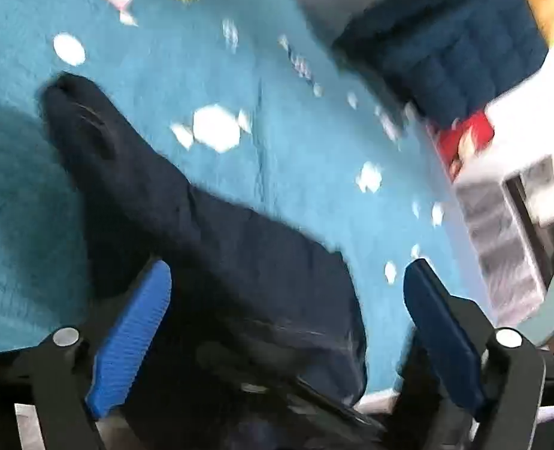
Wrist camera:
**From where this photo was taken, how far away is the point at (383, 157), in cm?**
105.8

**Next: the point at (64, 248) or the point at (341, 150), which is closer to the camera?**
point at (64, 248)

**How long would a straight line from the point at (346, 42) to the point at (158, 281) be, in cm?**
104.4

**In this picture, how far from the camera is the point at (144, 50), in cm?**
42.2

